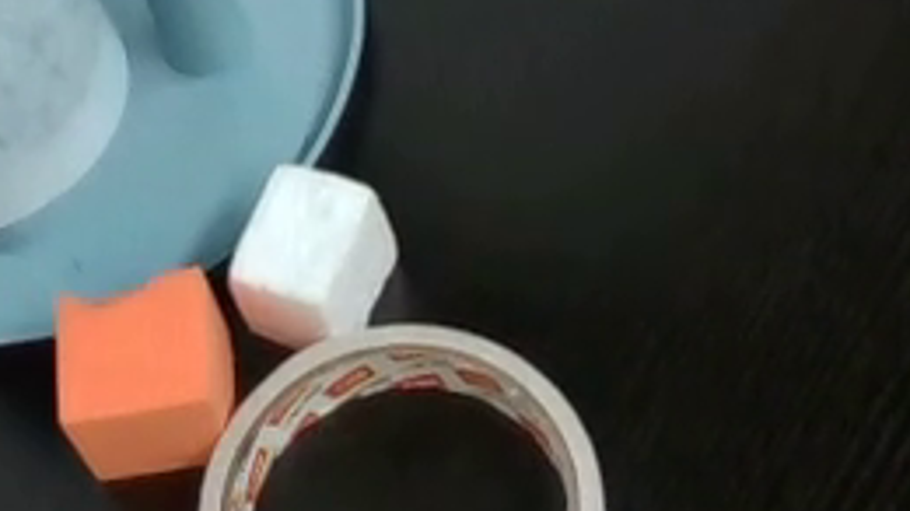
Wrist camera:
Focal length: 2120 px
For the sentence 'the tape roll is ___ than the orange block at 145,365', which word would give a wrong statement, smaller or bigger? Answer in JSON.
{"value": "smaller"}
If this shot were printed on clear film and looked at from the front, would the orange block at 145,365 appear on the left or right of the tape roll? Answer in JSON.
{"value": "left"}
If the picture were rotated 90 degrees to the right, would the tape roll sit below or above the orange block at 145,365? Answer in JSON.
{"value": "below"}
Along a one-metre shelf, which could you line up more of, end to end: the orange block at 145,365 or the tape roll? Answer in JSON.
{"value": "the orange block"}
